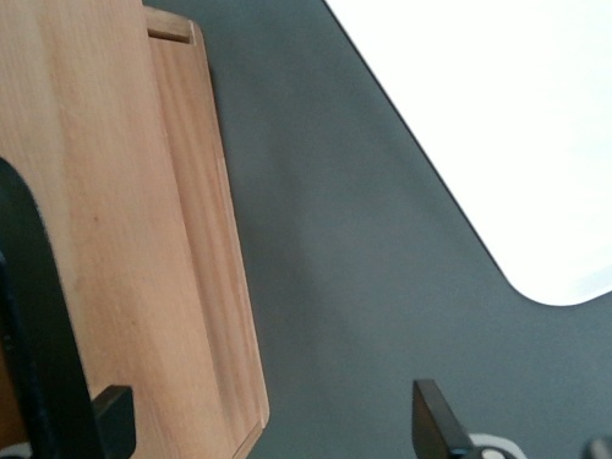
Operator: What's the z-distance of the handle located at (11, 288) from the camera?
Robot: 8.5 cm.
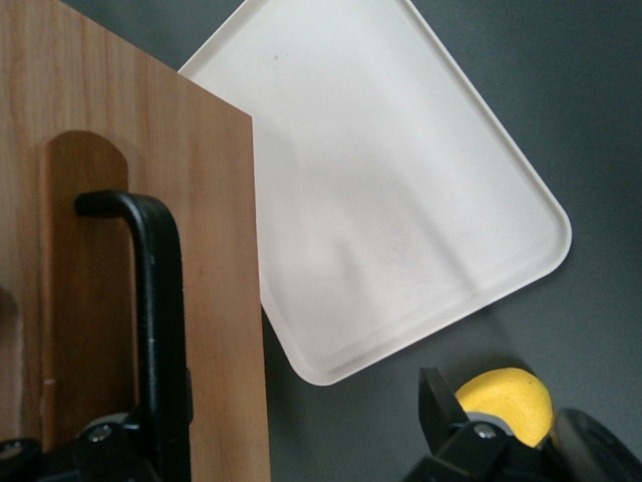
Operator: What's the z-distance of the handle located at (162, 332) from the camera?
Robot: 10.9 cm.
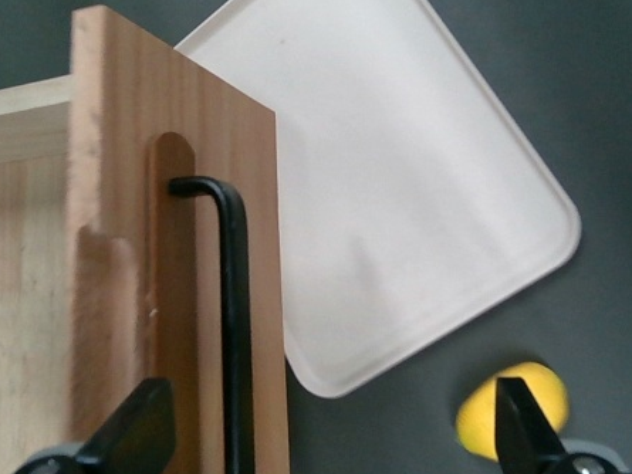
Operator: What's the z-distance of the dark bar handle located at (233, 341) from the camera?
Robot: 17.7 cm.
